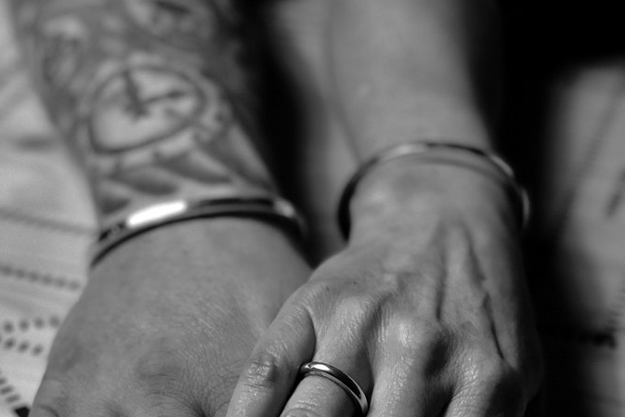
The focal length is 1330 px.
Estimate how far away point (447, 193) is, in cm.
42.9
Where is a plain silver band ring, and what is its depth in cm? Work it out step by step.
Pixel: (337, 381)
Edges: (304, 363), (368, 401)
Apparent size = sqrt((368 - 304)^2 + (401 - 363)^2) = 74 px
True size: about 2.0 cm
Distance from the camera = focal length * true size / apparent size = 1330 * 2.0 / 74 = 35.9 cm
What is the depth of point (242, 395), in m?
0.351
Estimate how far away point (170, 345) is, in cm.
38.6
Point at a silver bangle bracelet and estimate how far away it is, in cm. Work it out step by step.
Pixel: (197, 213)
Edges: (98, 235), (292, 205)
Apparent size = sqrt((292 - 98)^2 + (235 - 205)^2) = 196 px
True size: about 6.5 cm
Distance from the camera = focal length * true size / apparent size = 1330 * 6.5 / 196 = 44.1 cm
